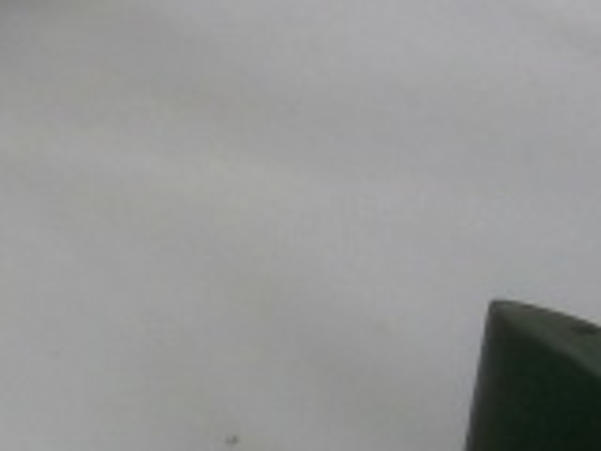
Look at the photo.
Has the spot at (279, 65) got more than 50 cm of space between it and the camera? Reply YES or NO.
NO
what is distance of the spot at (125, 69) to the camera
It's about 33.0 cm away.
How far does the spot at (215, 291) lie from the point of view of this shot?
Roughly 25.4 cm from the viewpoint.
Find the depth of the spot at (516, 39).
It's about 34.4 cm away.
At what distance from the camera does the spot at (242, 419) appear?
22.5 cm or so.
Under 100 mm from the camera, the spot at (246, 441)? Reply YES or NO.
NO
